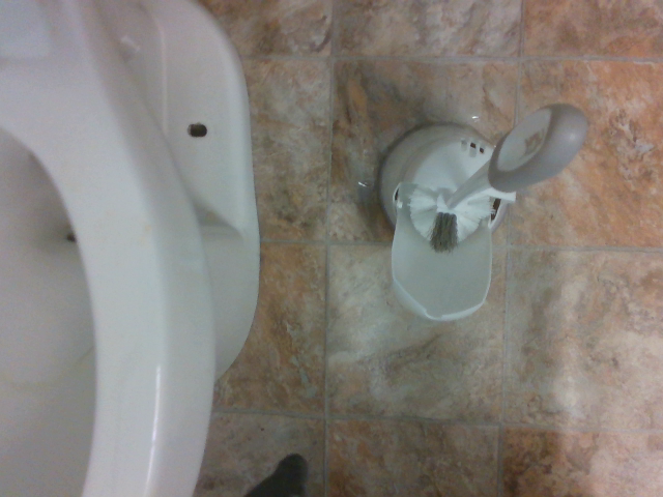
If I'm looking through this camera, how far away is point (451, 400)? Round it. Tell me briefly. Approximately 70 centimetres.
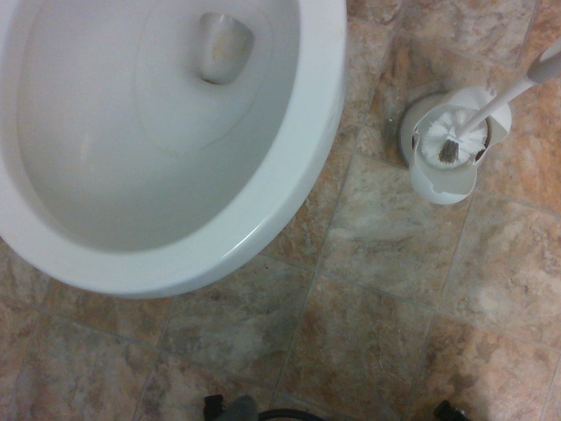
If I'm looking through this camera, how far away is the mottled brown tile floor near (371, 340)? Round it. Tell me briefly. Approximately 88 centimetres.
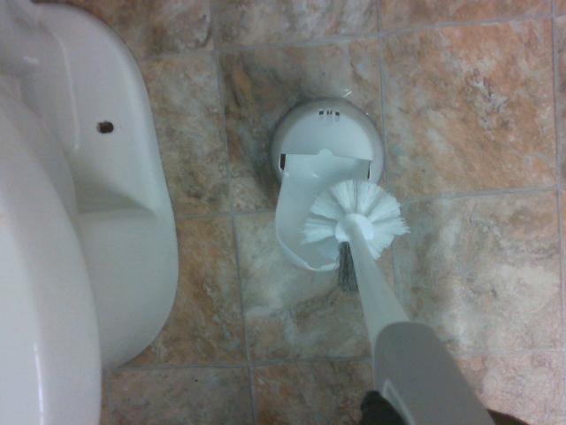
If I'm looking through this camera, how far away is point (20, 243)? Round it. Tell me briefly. Approximately 32 centimetres.
